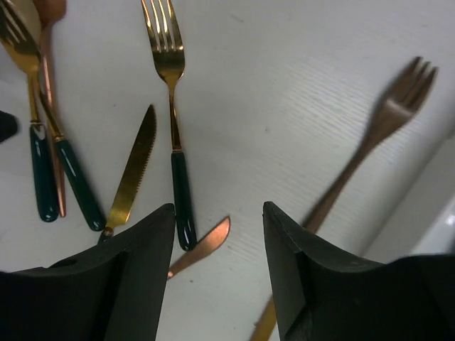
[request] Swiping the dark green handle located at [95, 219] away from the gripper: left or right, from the camera's view?
[reply] left
[request] Would cropping away the right half of the photo leave the dark green handle in it?
[reply] yes
